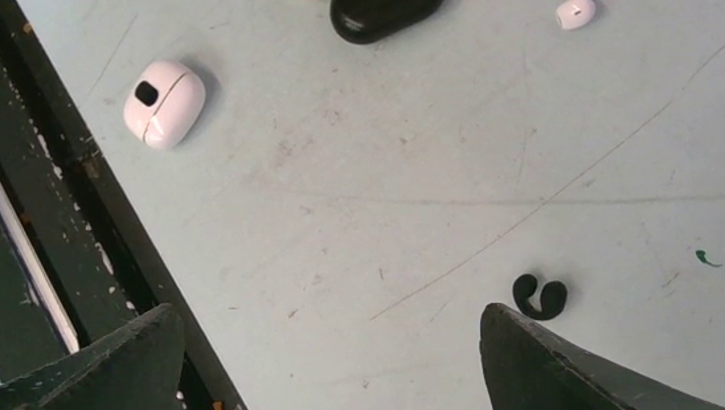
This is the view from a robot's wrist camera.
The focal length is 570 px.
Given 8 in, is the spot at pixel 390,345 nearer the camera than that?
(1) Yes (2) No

2

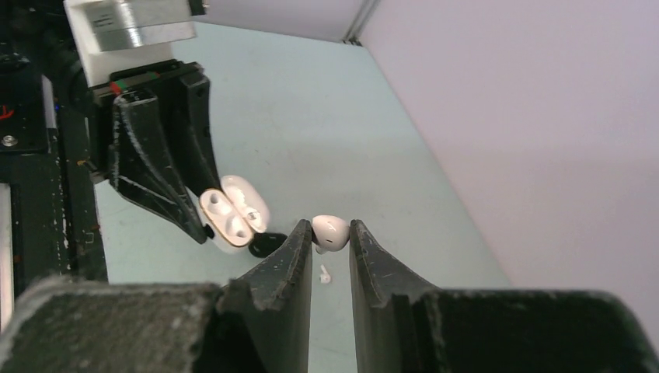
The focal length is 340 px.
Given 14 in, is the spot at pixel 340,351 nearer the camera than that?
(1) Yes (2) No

2

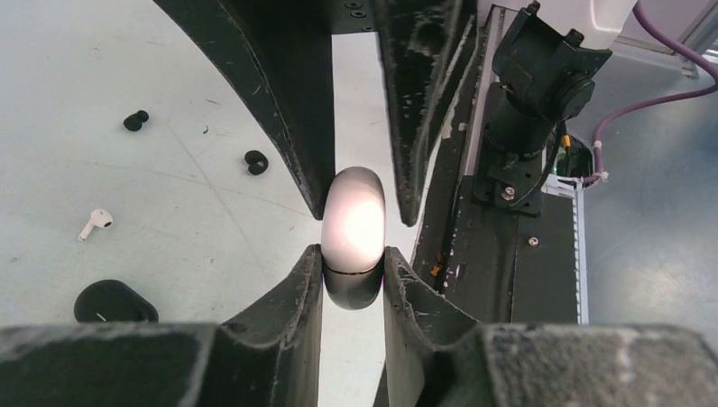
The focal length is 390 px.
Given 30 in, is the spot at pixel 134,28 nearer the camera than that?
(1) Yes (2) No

1

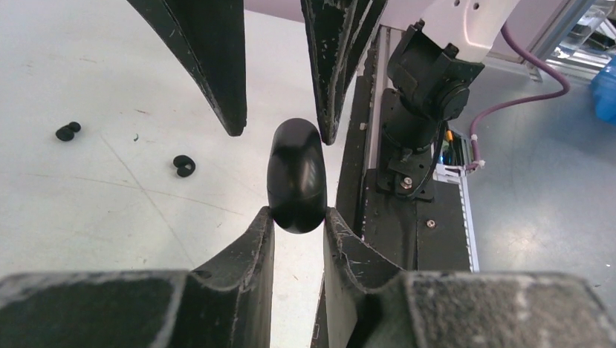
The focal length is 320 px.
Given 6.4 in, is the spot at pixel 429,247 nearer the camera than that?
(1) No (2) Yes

1

